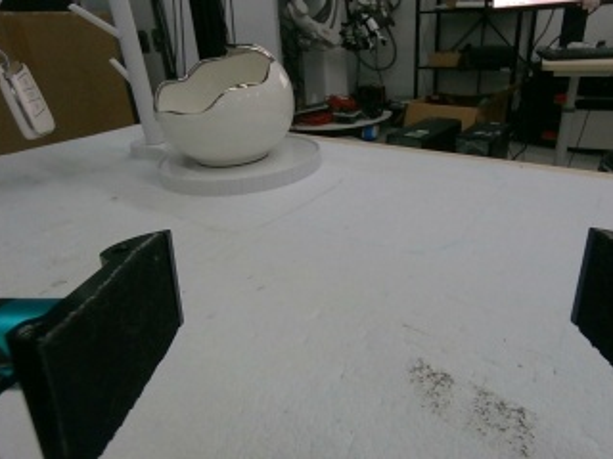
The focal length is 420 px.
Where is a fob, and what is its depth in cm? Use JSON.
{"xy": [16, 83], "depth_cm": 38.1}
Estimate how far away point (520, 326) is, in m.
0.19
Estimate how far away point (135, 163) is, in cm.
47.9
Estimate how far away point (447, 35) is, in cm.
284.5
